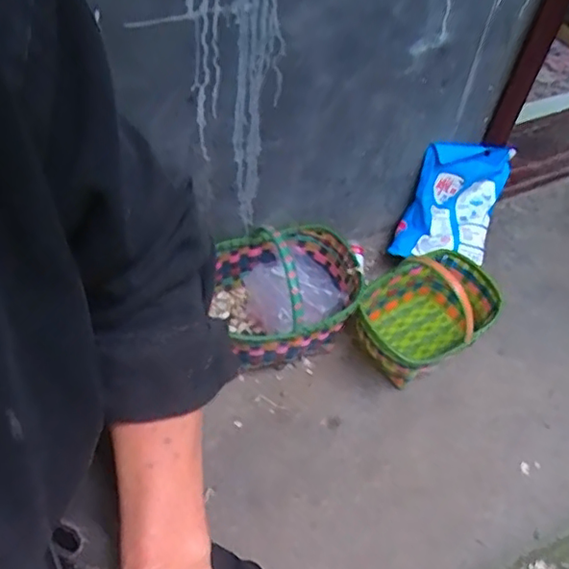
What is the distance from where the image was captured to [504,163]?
1.65 metres

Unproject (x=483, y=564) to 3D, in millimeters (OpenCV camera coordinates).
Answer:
(409, 574, 1247)

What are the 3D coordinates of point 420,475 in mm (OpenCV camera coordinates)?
(301, 423, 1348)

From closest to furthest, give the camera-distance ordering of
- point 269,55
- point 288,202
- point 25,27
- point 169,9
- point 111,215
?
point 25,27 → point 111,215 → point 169,9 → point 269,55 → point 288,202

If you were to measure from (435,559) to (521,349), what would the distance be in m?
0.57

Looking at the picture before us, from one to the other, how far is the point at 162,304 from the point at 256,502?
1.01m

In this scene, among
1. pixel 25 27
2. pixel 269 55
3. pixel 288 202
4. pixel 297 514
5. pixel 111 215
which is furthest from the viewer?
pixel 288 202

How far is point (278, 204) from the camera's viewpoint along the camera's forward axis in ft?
4.64

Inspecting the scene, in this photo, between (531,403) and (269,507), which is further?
(531,403)

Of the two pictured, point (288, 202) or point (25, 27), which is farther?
point (288, 202)

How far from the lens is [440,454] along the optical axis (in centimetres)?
137.7

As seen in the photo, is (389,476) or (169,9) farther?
(389,476)

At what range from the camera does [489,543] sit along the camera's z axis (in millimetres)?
1269

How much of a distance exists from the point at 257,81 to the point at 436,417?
864 millimetres

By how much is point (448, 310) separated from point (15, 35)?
55.76 inches

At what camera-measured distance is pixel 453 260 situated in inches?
59.39

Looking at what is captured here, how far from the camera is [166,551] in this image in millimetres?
370

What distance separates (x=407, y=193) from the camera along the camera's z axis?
1643mm

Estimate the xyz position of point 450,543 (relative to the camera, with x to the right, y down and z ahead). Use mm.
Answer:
(346, 540, 1268)

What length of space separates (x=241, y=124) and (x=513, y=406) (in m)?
0.92

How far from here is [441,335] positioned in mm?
1534

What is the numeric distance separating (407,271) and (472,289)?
6.52 inches

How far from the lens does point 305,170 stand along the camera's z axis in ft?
4.56
